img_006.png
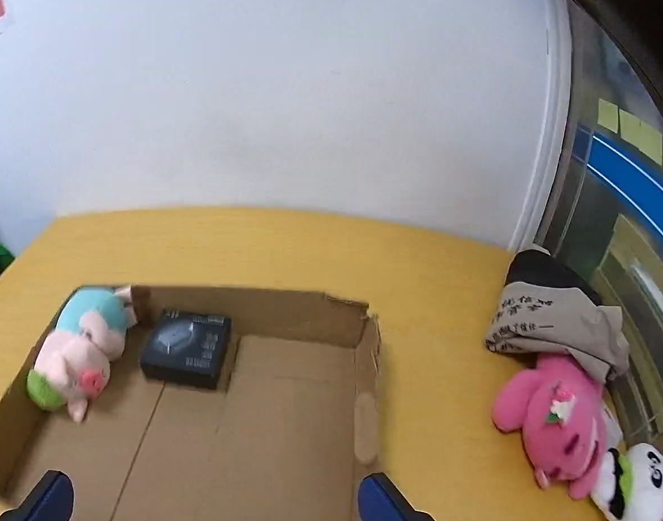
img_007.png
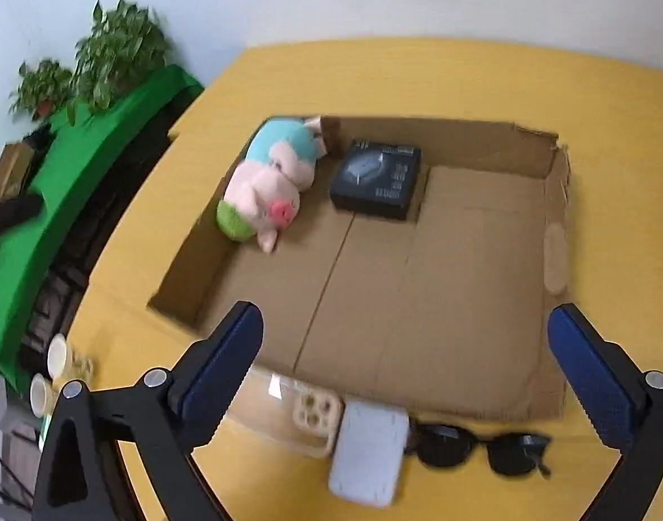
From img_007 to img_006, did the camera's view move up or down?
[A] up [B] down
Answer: A
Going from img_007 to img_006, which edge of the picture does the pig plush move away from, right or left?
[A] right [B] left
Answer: A
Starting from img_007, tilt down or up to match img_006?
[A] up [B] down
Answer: A
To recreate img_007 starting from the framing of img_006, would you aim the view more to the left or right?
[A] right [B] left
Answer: B
